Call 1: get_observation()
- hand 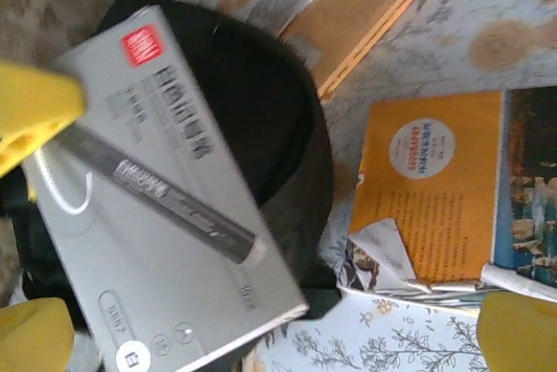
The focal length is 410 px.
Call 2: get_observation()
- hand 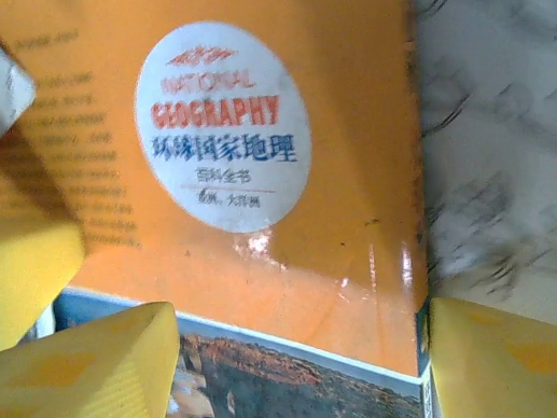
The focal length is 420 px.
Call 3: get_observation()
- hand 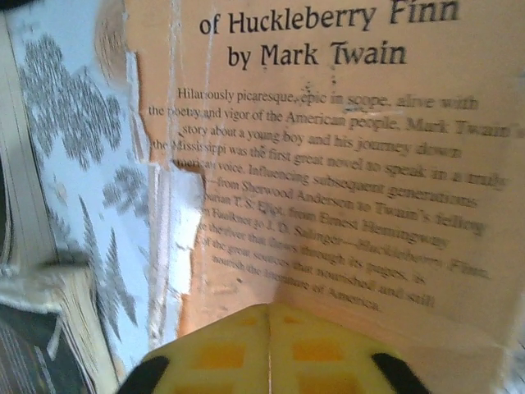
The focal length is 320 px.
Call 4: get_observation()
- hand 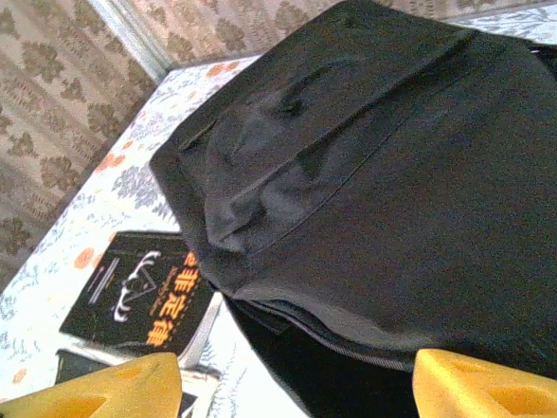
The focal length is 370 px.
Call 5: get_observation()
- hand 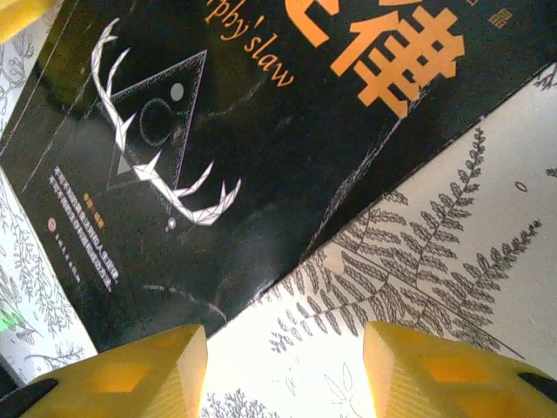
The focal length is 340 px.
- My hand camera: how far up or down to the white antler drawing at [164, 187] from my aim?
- up: 0.027 m
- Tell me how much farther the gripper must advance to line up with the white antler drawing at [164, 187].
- around 0.045 m
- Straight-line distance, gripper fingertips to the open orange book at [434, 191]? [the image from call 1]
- around 0.236 m
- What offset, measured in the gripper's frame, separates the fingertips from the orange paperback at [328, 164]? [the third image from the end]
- right: 0.016 m, up: 0.043 m, forward: 0.013 m
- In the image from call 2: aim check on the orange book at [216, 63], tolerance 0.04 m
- no
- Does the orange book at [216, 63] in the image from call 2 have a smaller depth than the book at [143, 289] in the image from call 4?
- yes
